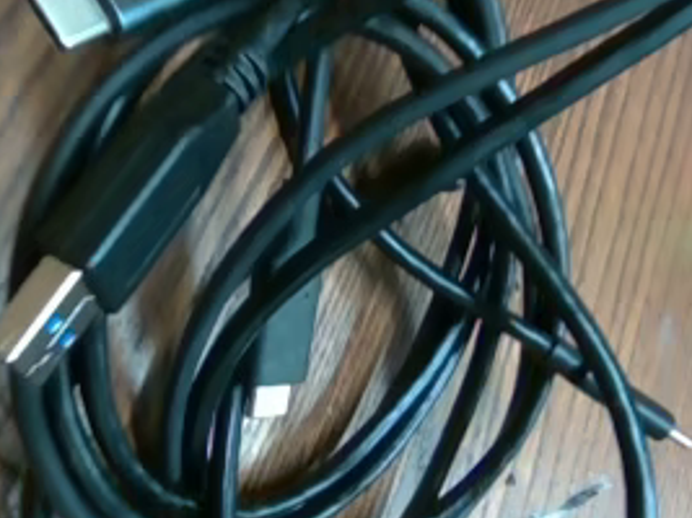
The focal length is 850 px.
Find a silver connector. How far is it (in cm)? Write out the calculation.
Position in the image: (50, 312)
Endpoints: (6, 364), (81, 274)
Apparent span = √((81 − 6)² + (364 − 274)²) = 117 px
Real span ≈ 1.5 cm
Depth = focal length × real span / apparent span = 850 × 1.5 / 117 = 10.9 cm
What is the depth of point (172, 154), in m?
0.117
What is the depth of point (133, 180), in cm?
11.6
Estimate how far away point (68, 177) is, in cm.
12.6
